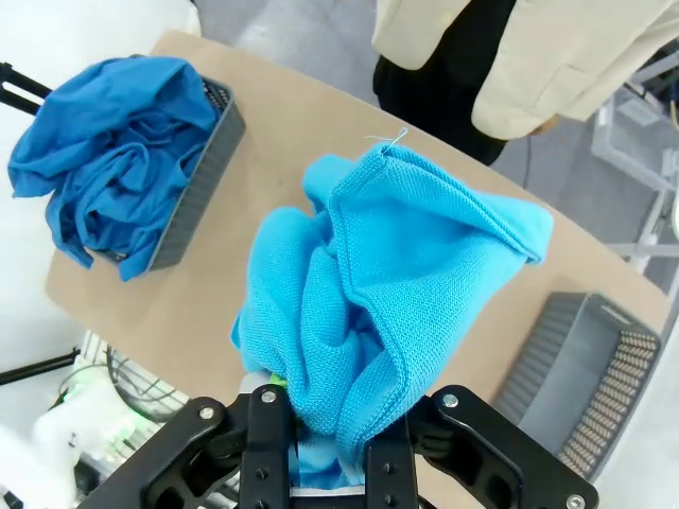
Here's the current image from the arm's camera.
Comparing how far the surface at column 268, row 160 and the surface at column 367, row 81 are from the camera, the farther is the surface at column 367, row 81.
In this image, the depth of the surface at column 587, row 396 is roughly 610 mm.
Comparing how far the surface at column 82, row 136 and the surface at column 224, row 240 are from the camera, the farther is the surface at column 224, row 240.
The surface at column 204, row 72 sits 610 mm from the camera.
